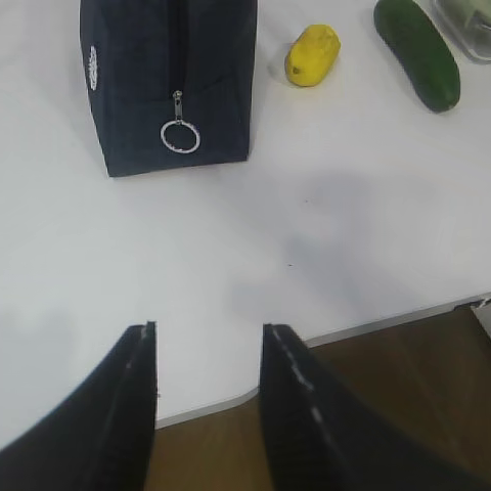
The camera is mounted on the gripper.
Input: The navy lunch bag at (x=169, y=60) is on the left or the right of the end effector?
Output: left
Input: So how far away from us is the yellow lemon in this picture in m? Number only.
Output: 0.468
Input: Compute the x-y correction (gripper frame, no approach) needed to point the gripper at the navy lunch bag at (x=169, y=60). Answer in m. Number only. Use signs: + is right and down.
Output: (-0.024, -0.057)
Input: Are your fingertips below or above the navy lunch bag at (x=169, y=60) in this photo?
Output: below
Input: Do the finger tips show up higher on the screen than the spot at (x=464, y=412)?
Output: yes
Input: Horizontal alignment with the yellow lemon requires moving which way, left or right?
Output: right
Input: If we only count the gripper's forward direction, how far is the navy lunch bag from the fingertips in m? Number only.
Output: 0.250
